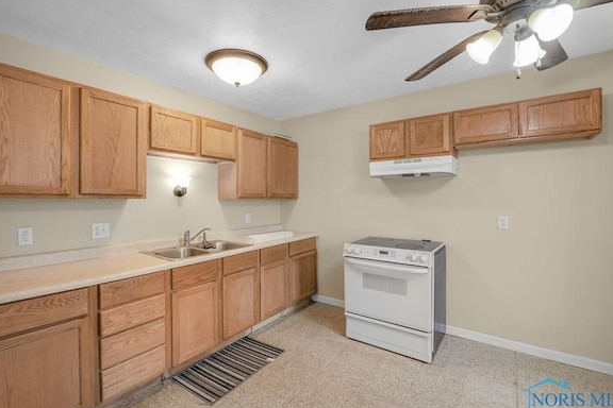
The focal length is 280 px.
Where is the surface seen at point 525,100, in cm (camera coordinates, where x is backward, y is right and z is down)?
(-236, 182, -86)

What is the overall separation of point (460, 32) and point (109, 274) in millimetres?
2914

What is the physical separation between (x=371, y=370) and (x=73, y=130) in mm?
2931

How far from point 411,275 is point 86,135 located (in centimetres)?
279

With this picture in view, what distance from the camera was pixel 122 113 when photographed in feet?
7.14

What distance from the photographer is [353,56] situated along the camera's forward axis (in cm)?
231

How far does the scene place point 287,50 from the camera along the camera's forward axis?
7.16 feet

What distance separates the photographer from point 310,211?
391 centimetres

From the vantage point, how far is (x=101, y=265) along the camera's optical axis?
2032 mm

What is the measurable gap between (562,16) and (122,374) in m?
3.09

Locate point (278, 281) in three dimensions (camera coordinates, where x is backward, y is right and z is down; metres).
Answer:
(-3.19, -0.33, 0.88)

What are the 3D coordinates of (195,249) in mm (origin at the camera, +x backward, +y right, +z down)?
(-2773, -1117, 453)

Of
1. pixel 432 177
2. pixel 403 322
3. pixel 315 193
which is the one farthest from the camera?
pixel 315 193

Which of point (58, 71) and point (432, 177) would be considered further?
point (432, 177)

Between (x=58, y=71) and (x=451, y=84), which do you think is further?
(x=451, y=84)

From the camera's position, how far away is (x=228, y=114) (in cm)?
341

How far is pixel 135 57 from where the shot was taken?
7.32 feet

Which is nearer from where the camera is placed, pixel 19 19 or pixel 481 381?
pixel 19 19

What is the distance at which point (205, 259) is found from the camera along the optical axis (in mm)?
2374

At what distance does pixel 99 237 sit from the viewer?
90.5 inches

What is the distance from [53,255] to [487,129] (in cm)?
367

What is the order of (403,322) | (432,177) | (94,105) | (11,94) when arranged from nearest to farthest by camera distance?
(11,94), (94,105), (403,322), (432,177)

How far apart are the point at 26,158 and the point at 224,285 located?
1671 millimetres
